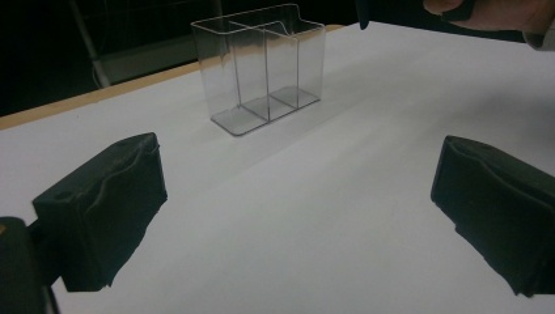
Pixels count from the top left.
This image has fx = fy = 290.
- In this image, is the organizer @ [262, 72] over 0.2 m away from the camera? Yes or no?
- Yes.
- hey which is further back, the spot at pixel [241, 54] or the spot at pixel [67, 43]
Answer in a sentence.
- Of the spot at pixel [241, 54] and the spot at pixel [67, 43], the one with the larger depth is the spot at pixel [67, 43].
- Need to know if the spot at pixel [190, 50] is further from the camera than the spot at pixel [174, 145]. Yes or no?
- Yes.
